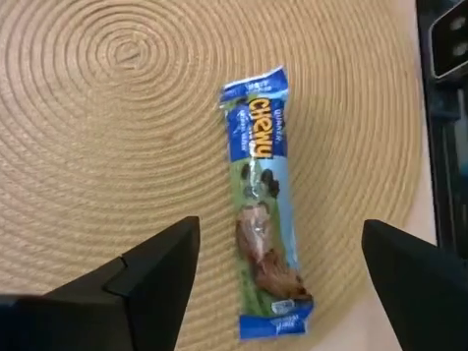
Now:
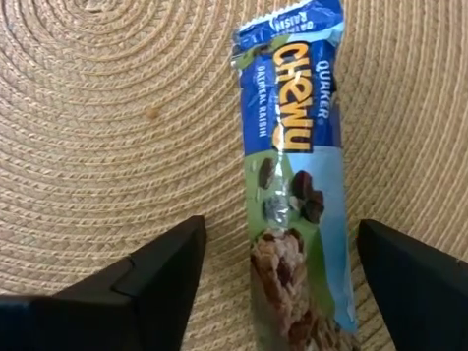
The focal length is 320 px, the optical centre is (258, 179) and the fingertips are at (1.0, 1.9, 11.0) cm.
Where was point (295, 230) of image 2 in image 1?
[264, 201]
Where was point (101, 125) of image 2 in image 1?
[132, 142]
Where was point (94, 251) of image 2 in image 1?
[126, 225]
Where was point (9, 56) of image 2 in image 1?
[68, 93]
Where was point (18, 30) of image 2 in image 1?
[75, 77]
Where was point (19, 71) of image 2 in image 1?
[75, 104]
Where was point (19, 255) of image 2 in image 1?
[71, 227]
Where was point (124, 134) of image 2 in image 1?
[148, 148]
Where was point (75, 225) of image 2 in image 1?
[113, 207]
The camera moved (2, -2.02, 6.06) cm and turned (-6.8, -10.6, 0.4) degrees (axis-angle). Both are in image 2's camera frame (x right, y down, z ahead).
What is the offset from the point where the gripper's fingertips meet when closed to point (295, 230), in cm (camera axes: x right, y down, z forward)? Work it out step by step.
Match in image 1: (264, 201)
Lens distortion: small
Corrected for the turn = (264, 201) rotated by (6.8, 10.6, -0.4) degrees = (324, 163)
Parallax in y = 163 − 230 = -67 px
Pixels from centre = 163 − 179 = -16 px
Depth = (focal length × move down − pixels from centre × move ahead) / parallax = (320 × (-2.02) − (-16) × 6.06) / (-67) = (-646.4 − (-96.96)) / (-67) = -549.44 / (-67) = 8.2 cm
Right of the camera = (x − centre x) × depth / focal length = (295 − 258) × 8.2 / 320 = 0.9 cm
Down from the camera = (y − centre y) × depth / focal length = (230 − 179) × 8.2 / 320 = 1.3 cm
Offset = (right, down, depth) − fingertips = (0.9, 1.3, 8.2) − (1.0, 1.9, 11.0) = (-0.1, -0.6, -2.8) cm
If I closed now, would that point be between the fingertips? maybe
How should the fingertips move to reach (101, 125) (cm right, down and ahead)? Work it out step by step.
Match in image 1: (132, 142)
Lens distortion: small
Corrected for the turn = (132, 142) rotated by (6.8, 10.6, -0.4) degrees = (194, 106)
Parallax in x = 194 − 101 = 93 px
Pixels from centre = 194 − 258 = -64 px
Depth = (focal length × move right − pixels from centre × move ahead) / parallax = (320 × 2 − (-64) × 6.06) / 93 = (640 − (-387.84)) / 93 = 1027.84 / 93 = 11.1 cm
Right of the camera = (x − centre x) × depth / focal length = (101 − 258) × 11.1 / 320 = -5.4 cm
Down from the camera = (y − centre y) × depth / focal length = (125 − 179) × 11.1 / 320 = -1.9 cm
Offset = (right, down, depth) − fingertips = (-5.4, -1.9, 11.1) − (1.0, 1.9, 11.0) = (-6.4, -3.8, 0.1) cm
If I closed now, would that point be between the fingertips? no
